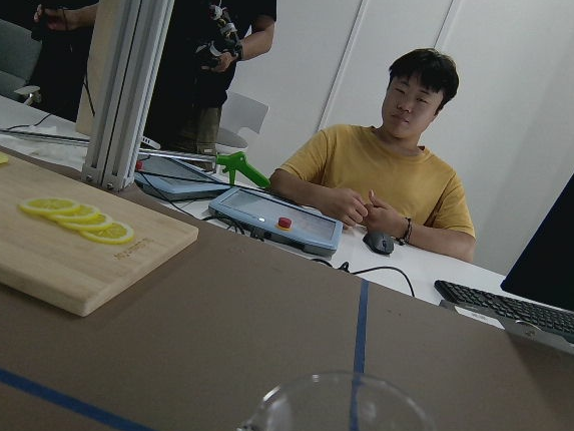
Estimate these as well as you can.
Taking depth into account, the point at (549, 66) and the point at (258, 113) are one hundred forty-five centimetres apart.
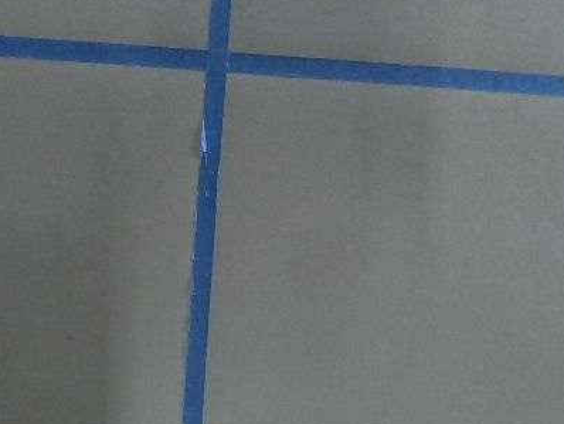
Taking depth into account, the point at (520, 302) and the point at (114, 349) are twenty centimetres apart.
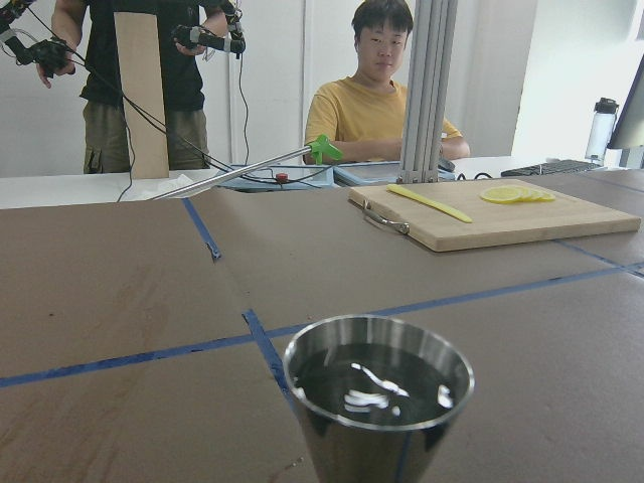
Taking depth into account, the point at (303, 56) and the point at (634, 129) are one hundred eighty-four centimetres apart.
